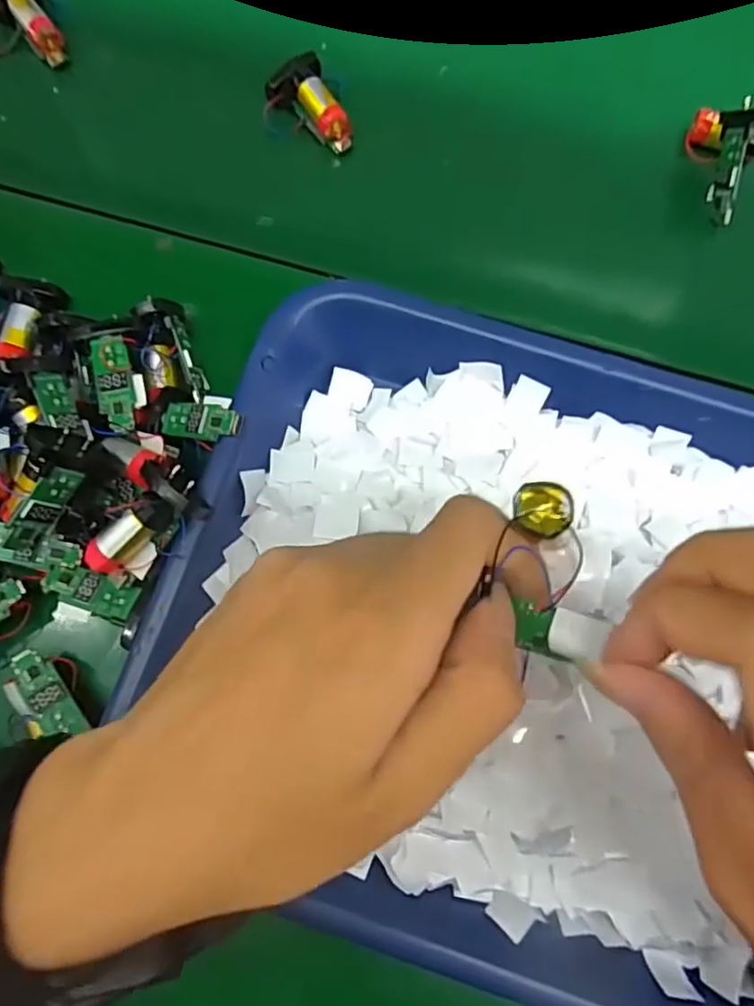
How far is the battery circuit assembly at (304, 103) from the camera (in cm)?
33.0
